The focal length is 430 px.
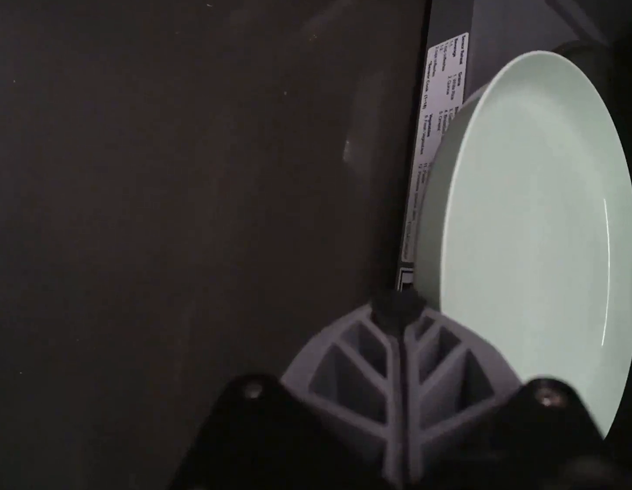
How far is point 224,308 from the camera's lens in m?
0.173

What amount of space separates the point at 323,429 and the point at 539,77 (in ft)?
0.568

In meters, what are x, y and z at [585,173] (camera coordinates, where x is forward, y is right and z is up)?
(0.210, 0.149, 0.038)

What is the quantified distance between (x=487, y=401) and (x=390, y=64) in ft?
0.620

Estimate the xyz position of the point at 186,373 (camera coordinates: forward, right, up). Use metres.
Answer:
(0.167, -0.049, -0.048)

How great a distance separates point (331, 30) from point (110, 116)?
0.107m

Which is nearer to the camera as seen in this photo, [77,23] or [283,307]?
[77,23]

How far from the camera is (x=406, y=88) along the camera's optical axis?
0.718ft

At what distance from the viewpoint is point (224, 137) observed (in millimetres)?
172

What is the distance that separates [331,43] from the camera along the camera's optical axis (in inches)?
7.67

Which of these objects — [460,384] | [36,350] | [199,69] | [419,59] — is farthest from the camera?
[419,59]

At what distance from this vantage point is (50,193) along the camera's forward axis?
142 millimetres

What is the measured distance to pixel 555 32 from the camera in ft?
0.742

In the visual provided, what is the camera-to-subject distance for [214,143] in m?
0.169

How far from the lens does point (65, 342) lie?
146 mm

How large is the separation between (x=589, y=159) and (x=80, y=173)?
0.241 metres

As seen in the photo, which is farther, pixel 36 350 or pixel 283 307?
pixel 283 307

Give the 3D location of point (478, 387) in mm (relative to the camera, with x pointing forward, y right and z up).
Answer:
(77, 29, -27)

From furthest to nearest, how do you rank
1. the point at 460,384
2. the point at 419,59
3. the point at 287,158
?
the point at 419,59, the point at 287,158, the point at 460,384

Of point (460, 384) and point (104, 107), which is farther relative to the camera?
point (104, 107)

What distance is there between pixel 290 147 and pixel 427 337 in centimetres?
11.9

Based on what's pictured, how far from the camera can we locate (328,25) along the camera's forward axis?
0.194 metres
